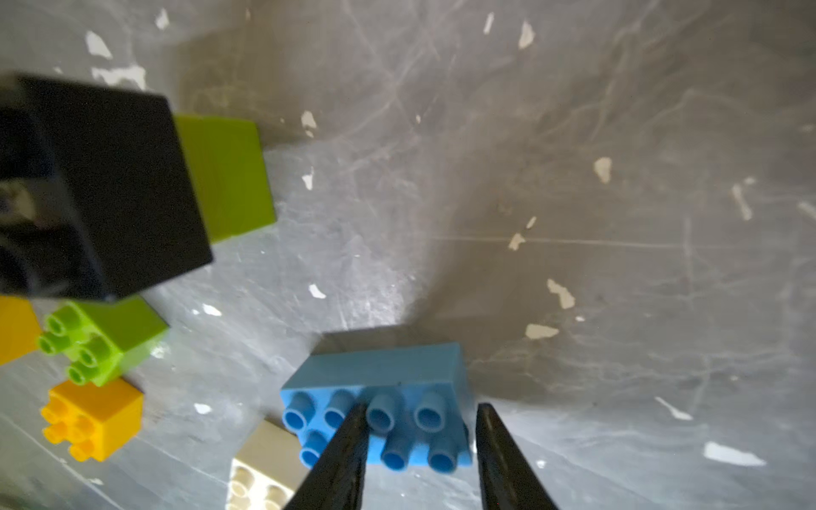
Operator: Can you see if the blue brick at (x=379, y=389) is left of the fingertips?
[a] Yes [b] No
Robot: a
